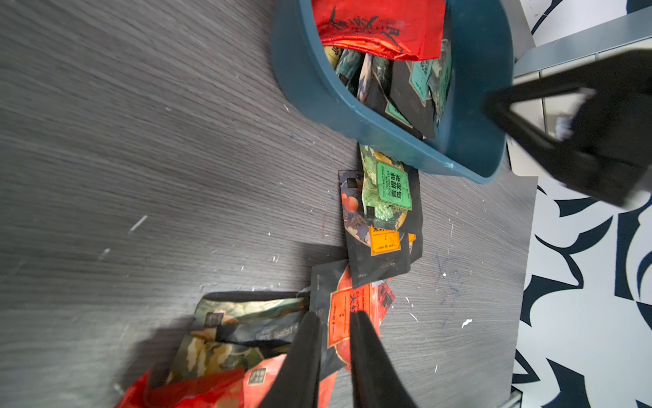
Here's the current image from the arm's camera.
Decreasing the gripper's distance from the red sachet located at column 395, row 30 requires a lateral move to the right.
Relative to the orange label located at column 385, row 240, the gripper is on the left.
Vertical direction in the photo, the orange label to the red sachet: up.
